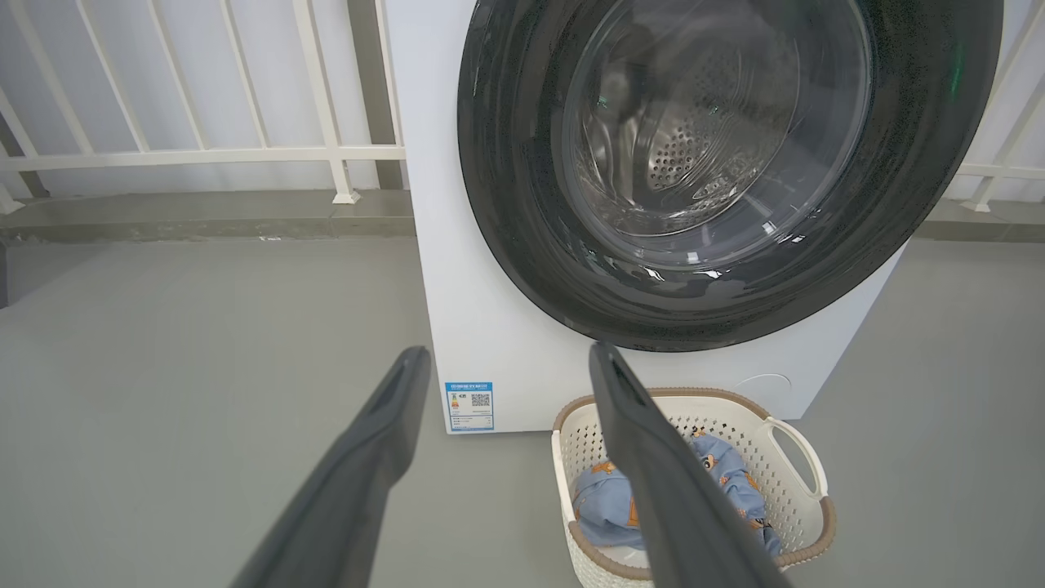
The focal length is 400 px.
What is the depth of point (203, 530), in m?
0.494
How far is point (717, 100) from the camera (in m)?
0.405
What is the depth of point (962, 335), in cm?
85.2
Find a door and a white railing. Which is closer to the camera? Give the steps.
Door: pixel (506, 163), depth ≈ 36.5 cm
White railing: pixel (204, 153), depth ≈ 109.6 cm
Compare the depths: 36.5 < 109.6
Closer: door
